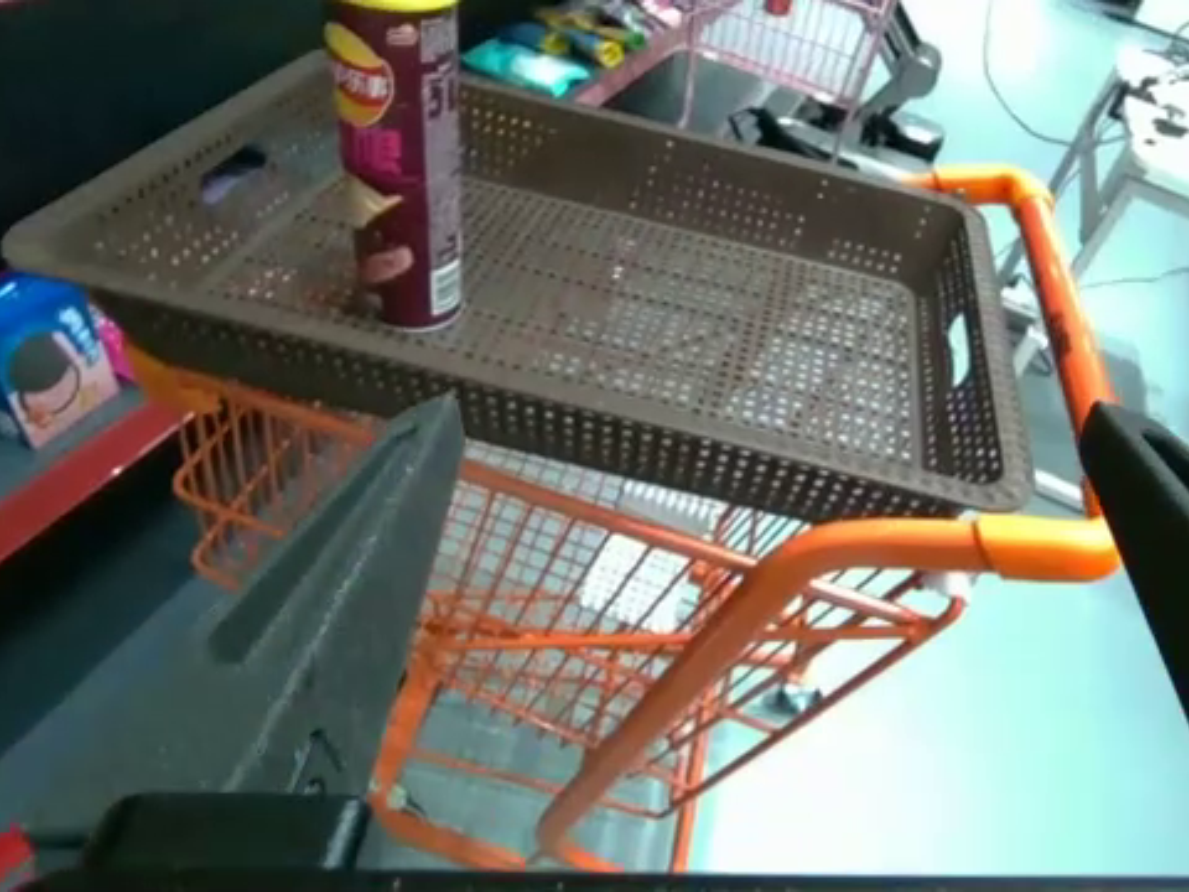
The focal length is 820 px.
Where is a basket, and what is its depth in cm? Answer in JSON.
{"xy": [675, 273], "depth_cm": 62.1}
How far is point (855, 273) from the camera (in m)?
0.68
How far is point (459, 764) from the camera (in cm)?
97.1
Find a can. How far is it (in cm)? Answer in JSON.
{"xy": [400, 162], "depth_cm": 45.0}
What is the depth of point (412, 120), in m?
0.44
